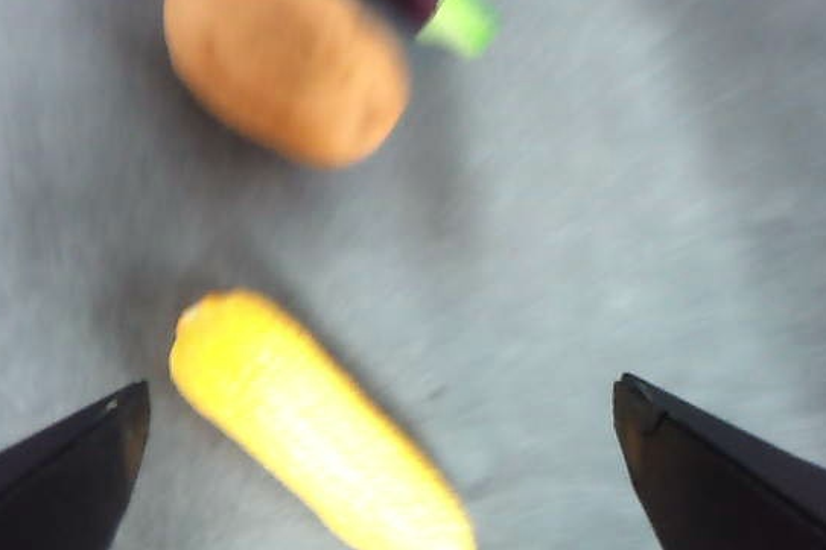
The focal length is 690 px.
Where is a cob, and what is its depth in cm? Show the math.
Location: (324, 436)
Endpoints: (287, 487), (368, 398)
Span in the image = √((368 - 287)² + (487 - 398)²) = 120 px
Real span ≈ 4.1 cm
Depth = focal length · real span / span in the image = 690 · 4.1 / 120 = 23.6 cm
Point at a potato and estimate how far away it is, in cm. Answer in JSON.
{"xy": [285, 44], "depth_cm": 24.4}
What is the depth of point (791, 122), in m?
0.37
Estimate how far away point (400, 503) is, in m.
0.24
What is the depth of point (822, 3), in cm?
39.5
